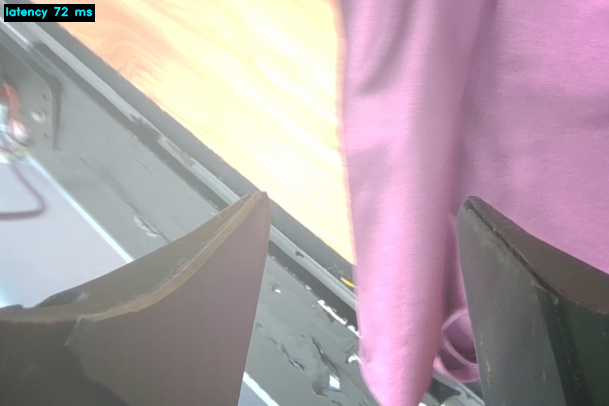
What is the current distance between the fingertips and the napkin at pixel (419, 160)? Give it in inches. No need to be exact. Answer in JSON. {"answer_in": 2}
